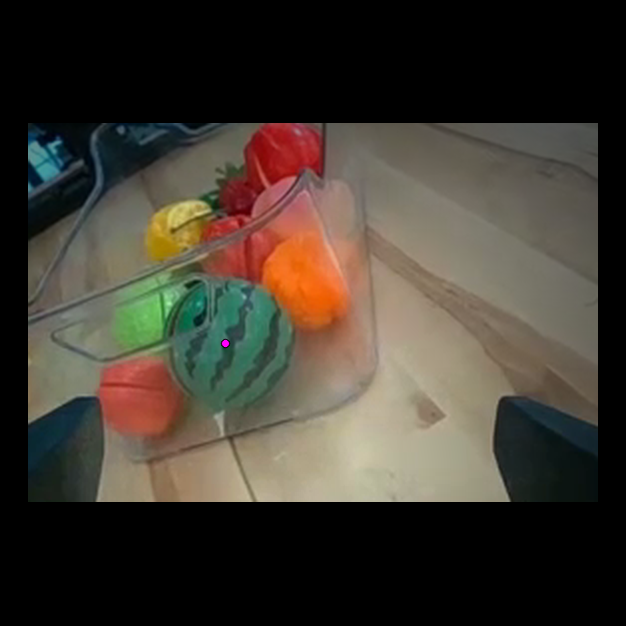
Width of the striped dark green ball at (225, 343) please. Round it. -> around 2 inches
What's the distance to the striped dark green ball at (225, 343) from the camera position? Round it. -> around 11 inches
